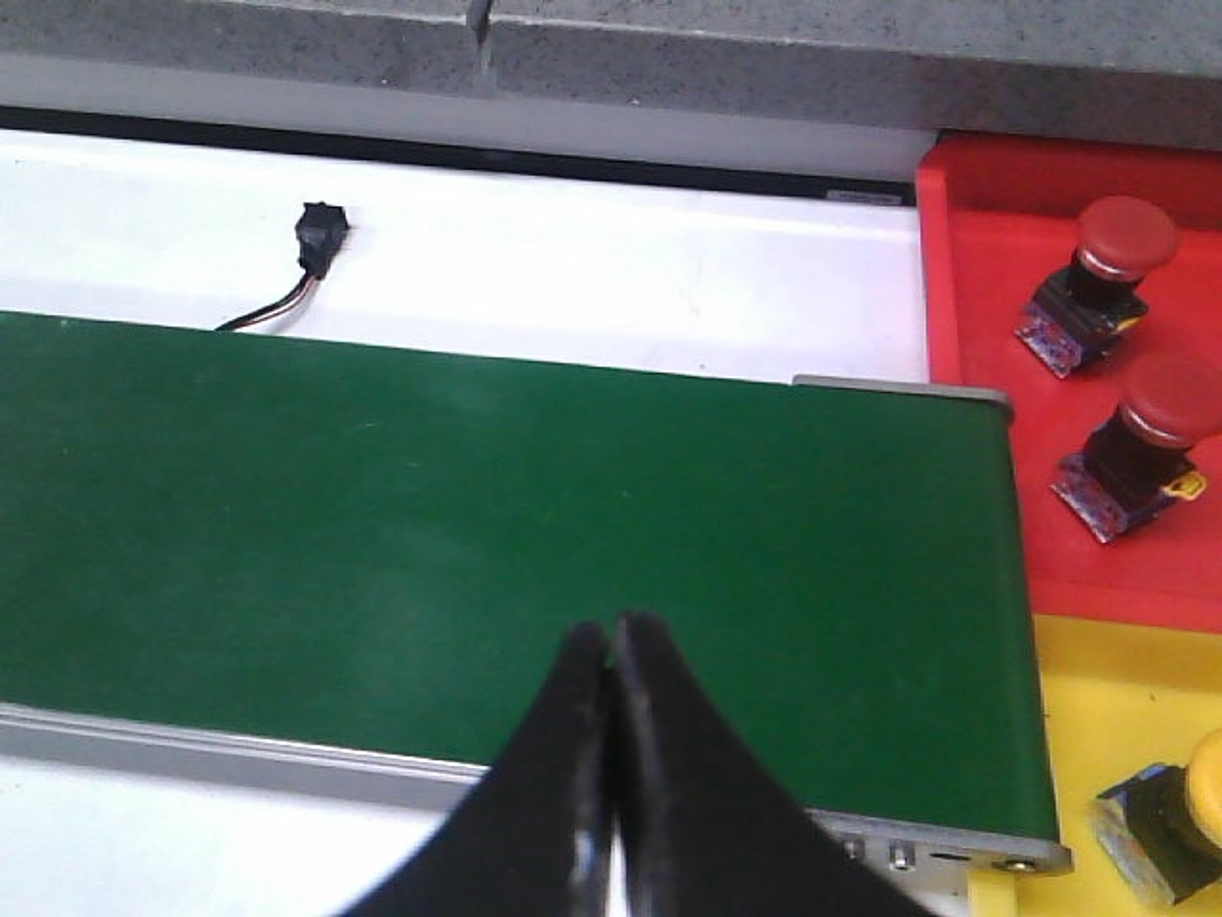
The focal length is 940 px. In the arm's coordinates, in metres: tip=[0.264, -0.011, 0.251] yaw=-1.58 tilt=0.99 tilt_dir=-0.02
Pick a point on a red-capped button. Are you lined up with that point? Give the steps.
Red-capped button: at (1127, 234)
Going straight down, the gripper lands: below the picture
Offset right in the picture ≈ 0.198 m
Offset up in the picture ≈ 0.235 m
Picture right, in the arm's axes = (cos(yaw), sin(yaw)) = (cos(-1.58), sin(-1.58)) = (-0.009, -1.000)
Picture up, in the arm's axes = (-sin(yaw), cos(yaw)) = (1.000, -0.009)
Move = offset right · picture right + offset up · picture up = 0.198 · (-0.009, -1.000) + 0.235 · (1.000, -0.009) = (0.233, -0.200) m
Target = tip + move = (0.264, -0.011) + (0.233, -0.200) = (0.497, -0.211) m
Distance to move = √(0.233² + (-0.200)²) = 0.307 m
Lined up (within 0.02 m)? 0.307 ≥ 0.02, so no
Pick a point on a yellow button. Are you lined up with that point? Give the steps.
Yellow button: at (1207, 755)
Going straight down, the gripper lands: below the picture
Offset right in the picture ≈ 0.162 m
Offset up in the picture ≈ 0.039 m
Picture right, in the arm's axes = (cos(yaw), sin(yaw)) = (cos(-1.58), sin(-1.58)) = (-0.009, -1.000)
Picture up, in the arm's axes = (-sin(yaw), cos(yaw)) = (1.000, -0.009)
Move = offset right · picture right + offset up · picture up = 0.162 · (-0.009, -1.000) + 0.039 · (1.000, -0.009) = (0.038, -0.162) m
Target = tip + move = (0.264, -0.011) + (0.038, -0.162) = (0.302, -0.173) m
Distance to move = √(0.038² + (-0.162)²) = 0.166 m
Lined up (within 0.02 m)? 0.166 ≥ 0.02, so no
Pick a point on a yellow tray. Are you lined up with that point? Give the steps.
Yellow tray: at (1131, 692)
Going straight down, the gripper lands: below the picture
Offset right in the picture ≈ 0.184 m
Offset up in the picture ≈ 0.085 m
Picture right, in the arm's axes = (cos(yaw), sin(yaw)) = (cos(-1.58), sin(-1.58)) = (-0.009, -1.000)
Picture up, in the arm's axes = (-sin(yaw), cos(yaw)) = (1.000, -0.009)
Move = offset right · picture right + offset up · picture up = 0.184 · (-0.009, -1.000) + 0.085 · (1.000, -0.009) = (0.083, -0.185) m
Target = tip + move = (0.264, -0.011) + (0.083, -0.185) = (0.347, -0.196) m
Distance to move = √(0.083² + (-0.185)²) = 0.203 m
Lined up (within 0.02 m)? 0.203 ≥ 0.02, so no
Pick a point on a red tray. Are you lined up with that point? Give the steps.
Red tray: at (1003, 199)
Going straight down, the gripper lands: below the picture
Offset right in the picture ≈ 0.194 m
Offset up in the picture ≈ 0.327 m
Picture right, in the arm's axes = (cos(yaw), sin(yaw)) = (cos(-1.58), sin(-1.58)) = (-0.009, -1.000)
Picture up, in the arm's axes = (-sin(yaw), cos(yaw)) = (1.000, -0.009)
Move = offset right · picture right + offset up · picture up = 0.194 · (-0.009, -1.000) + 0.327 · (1.000, -0.009) = (0.325, -0.197) m
Target = tip + move = (0.264, -0.011) + (0.325, -0.197) = (0.589, -0.208) m
Distance to move = √(0.325² + (-0.197)²) = 0.380 m
Lined up (within 0.02 m)? 0.380 ≥ 0.02, so no
